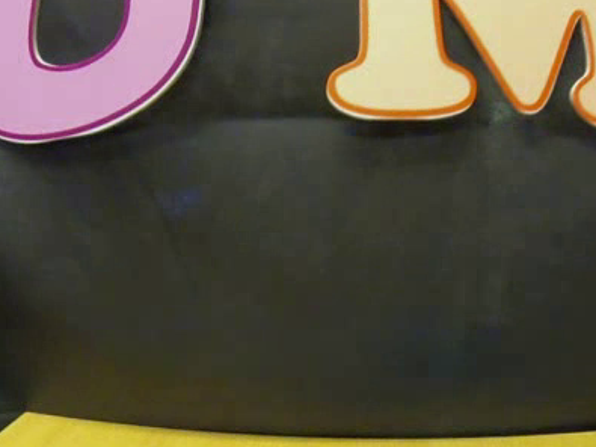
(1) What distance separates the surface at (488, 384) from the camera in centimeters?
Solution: About 39.8 cm.
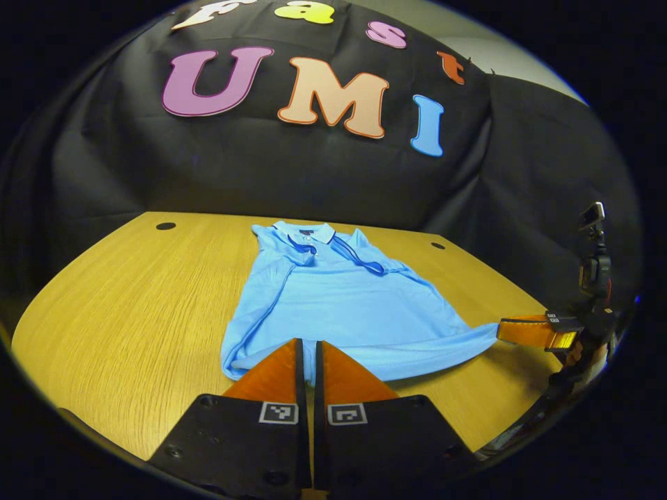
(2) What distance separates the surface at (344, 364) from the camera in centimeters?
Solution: About 11.1 cm.
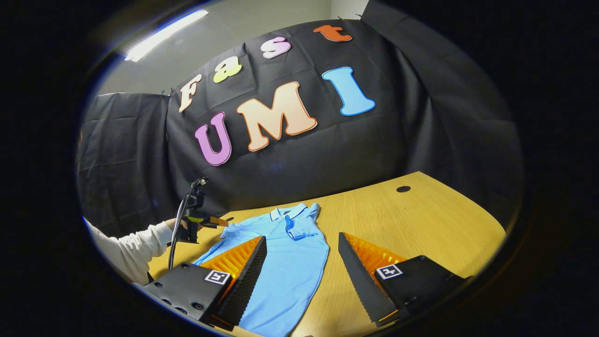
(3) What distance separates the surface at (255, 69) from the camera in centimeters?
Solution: About 63.3 cm.
